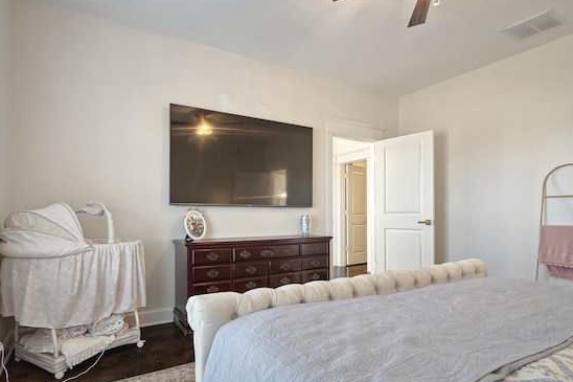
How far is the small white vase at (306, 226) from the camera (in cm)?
370.7
